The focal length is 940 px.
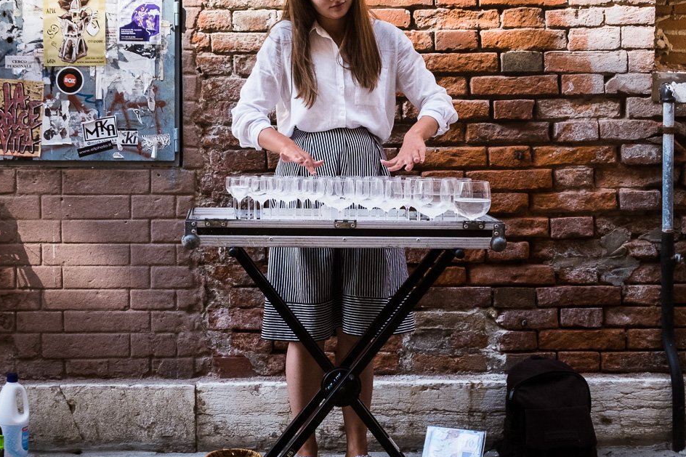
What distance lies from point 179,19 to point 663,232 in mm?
2248

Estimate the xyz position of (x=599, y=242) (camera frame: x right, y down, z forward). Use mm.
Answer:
(1118, 61, 4141)

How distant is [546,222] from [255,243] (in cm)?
182

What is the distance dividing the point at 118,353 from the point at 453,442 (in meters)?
1.83

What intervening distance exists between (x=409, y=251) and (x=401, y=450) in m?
0.87

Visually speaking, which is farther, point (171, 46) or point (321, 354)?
point (171, 46)

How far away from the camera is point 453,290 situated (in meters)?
4.10

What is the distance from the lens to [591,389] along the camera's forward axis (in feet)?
13.2

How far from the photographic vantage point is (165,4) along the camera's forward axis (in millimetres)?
4013

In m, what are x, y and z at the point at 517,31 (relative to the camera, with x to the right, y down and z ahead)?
(0.74, -0.84, 4.07)

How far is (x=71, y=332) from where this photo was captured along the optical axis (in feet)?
13.2

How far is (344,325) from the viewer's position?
3.38 metres

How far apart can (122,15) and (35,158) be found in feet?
2.32

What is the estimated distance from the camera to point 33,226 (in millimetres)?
4022

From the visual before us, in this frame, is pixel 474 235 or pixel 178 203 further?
pixel 178 203

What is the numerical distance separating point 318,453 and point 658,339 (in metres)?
1.57

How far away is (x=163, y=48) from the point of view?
4013 mm

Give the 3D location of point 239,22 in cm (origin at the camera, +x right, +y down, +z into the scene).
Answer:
(-44, -87, 403)

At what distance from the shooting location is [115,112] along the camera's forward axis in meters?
4.00

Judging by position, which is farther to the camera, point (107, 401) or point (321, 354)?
point (107, 401)

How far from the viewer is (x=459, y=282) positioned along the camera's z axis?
4100mm
